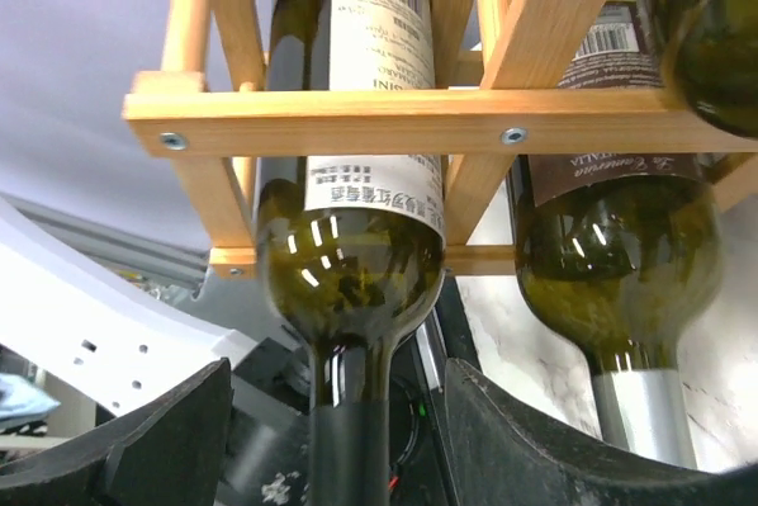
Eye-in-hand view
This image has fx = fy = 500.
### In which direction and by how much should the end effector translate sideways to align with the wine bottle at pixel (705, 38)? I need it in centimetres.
8.4 cm to the right

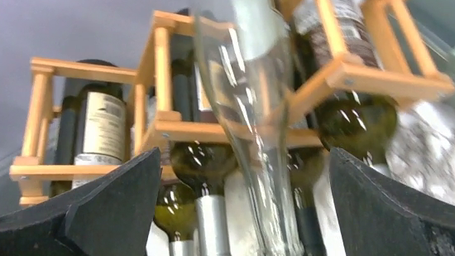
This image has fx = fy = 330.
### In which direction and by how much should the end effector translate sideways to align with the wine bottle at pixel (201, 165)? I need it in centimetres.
4.6 cm to the left

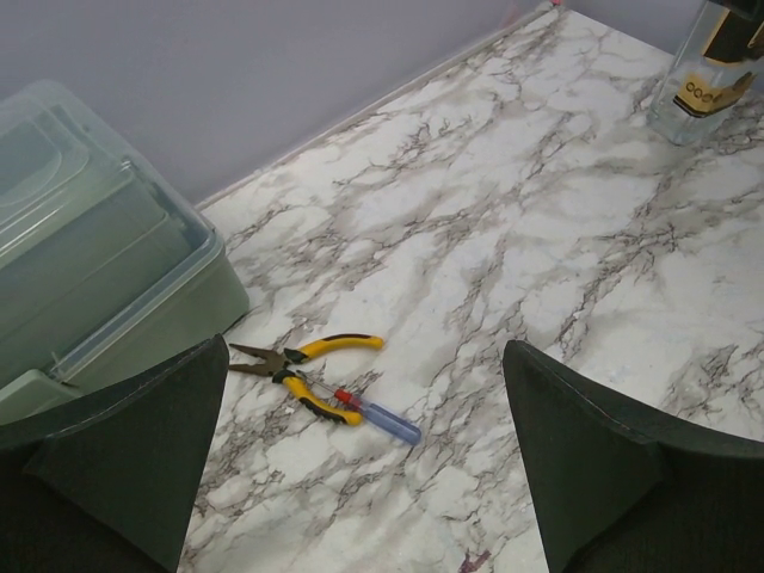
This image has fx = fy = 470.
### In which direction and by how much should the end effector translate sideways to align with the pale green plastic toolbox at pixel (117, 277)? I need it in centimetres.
20.4 cm to the left

